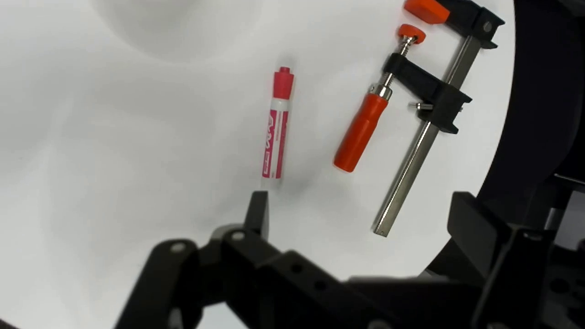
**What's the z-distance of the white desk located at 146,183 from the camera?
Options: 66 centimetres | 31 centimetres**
31 centimetres

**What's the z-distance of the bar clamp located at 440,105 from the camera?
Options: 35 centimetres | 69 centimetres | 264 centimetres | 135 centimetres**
35 centimetres

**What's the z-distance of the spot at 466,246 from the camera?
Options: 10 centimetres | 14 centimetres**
14 centimetres

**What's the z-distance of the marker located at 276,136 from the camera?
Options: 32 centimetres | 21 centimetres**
32 centimetres

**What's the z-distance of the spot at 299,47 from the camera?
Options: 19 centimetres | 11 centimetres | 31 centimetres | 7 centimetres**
31 centimetres

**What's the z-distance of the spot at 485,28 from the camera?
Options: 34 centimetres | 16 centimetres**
34 centimetres

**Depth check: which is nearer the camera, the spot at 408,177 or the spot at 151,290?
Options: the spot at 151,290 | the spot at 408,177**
the spot at 151,290

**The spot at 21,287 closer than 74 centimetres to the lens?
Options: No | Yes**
Yes

